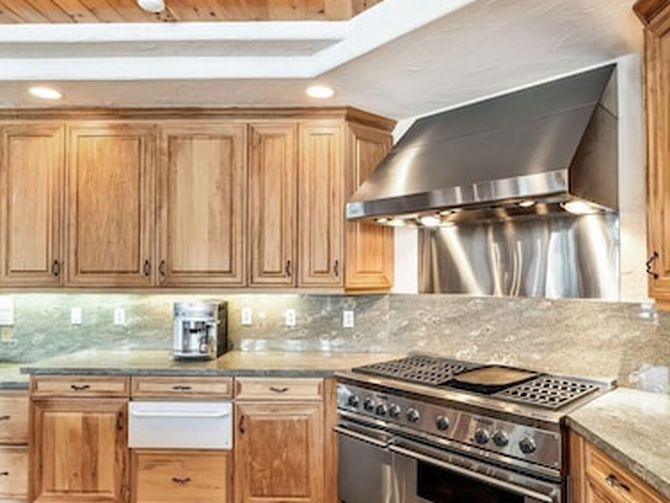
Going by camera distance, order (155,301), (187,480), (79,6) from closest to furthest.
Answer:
(79,6) < (187,480) < (155,301)

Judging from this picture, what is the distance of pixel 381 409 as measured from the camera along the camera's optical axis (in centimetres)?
238

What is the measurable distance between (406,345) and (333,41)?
1874 millimetres

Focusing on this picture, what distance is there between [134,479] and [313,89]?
2.44 m

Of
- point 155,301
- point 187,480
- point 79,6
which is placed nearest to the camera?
point 79,6

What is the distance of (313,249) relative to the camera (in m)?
2.96

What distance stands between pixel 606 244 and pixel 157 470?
8.93ft

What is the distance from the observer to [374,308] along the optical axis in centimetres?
317

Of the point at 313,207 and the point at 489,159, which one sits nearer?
the point at 489,159

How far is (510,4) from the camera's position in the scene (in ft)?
5.77

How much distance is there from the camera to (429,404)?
2184mm

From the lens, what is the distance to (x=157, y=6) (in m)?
2.16

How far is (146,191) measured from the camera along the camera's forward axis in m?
3.04

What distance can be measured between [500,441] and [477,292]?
3.46 ft

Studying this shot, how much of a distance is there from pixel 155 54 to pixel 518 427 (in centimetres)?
252

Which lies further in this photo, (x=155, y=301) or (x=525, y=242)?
(x=155, y=301)

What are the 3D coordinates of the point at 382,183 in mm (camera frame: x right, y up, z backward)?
(292, 395, -2762)

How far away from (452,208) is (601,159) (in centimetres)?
71

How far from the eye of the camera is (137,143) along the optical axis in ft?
10.0

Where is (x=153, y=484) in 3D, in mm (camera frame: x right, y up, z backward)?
(-1029, -1336, -2662)

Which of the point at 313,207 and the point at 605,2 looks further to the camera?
the point at 313,207

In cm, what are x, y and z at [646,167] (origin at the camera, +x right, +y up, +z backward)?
(126, 33, -184)

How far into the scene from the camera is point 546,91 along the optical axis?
2377 mm
